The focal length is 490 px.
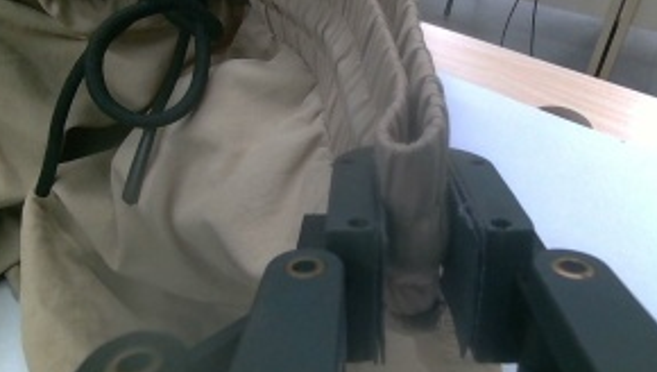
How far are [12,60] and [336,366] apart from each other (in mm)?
265

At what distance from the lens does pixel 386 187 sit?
0.09m

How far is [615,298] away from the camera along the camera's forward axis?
2.43 inches

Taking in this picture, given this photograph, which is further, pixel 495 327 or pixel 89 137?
pixel 89 137

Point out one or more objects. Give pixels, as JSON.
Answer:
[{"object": "waistband", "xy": [384, 23]}]

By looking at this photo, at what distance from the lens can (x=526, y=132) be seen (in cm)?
33.5

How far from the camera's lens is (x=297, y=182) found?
0.16 meters

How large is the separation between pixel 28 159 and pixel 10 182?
15mm

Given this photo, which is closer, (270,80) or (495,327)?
(495,327)

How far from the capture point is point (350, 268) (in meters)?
0.08

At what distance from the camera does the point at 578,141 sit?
0.33m

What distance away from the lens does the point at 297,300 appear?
65 mm

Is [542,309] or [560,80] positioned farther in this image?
[560,80]

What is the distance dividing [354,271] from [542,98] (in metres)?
0.37

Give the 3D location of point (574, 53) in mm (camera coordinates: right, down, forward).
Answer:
(761, -410, 1449)

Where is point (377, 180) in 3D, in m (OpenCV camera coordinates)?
(0.009, -0.001, 0.092)

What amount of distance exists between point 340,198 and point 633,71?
1.66m

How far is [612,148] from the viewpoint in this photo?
0.32m
